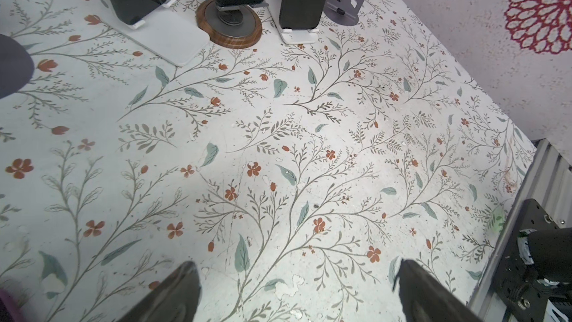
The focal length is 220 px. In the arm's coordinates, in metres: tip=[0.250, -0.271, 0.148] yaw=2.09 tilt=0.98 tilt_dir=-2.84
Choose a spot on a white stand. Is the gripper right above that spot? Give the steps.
White stand: pixel (165, 33)
Spot straight below the gripper: (252, 272)
Gap right in the picture: about -0.135 m
Gap up in the picture: about 0.252 m
Picture right, in the arm's axes = (cos(yaw), sin(yaw)) = (cos(2.09), sin(2.09)) = (-0.496, 0.868)
Picture up, in the arm's axes = (-sin(yaw), cos(yaw)) = (-0.868, -0.496)
Move = gap right * picture right + gap up * picture up = -0.135 * (-0.496, 0.868) + 0.252 * (-0.868, -0.496) = (-0.152, -0.242) m
Goal = tip + move = (0.250, -0.271) + (-0.152, -0.242) = (0.098, -0.513) m
Distance to move = sqrt((-0.152)^2 + (-0.242)^2) = 0.286 m
Lined up (within 0.02 m)? 0.286 >= 0.02, so no
